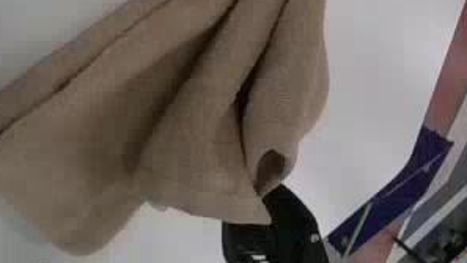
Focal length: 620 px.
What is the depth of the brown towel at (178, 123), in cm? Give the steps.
True size ≈ 21.7 cm
Opposite edges: (36, 222), (323, 24)
Size in pixels = √((323 - 36)² + (222 - 24)²) = 349 px
Distance = focal length × true size / size in pixels = 620 × 21.7 / 349 = 38.6 cm
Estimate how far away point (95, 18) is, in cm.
33.2
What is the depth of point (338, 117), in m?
0.663
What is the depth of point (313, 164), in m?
0.704
